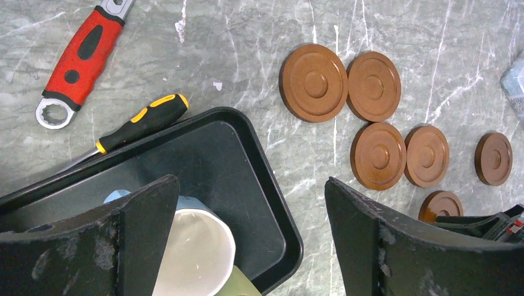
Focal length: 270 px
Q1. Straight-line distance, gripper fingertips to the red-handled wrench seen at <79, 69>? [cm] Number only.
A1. 23.5

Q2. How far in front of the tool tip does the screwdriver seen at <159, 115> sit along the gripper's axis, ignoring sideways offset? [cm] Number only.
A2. 12.6

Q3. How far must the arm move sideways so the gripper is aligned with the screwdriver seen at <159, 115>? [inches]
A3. left 4.1

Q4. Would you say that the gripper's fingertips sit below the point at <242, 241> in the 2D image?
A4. no

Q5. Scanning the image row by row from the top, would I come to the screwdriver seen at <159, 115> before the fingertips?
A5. yes

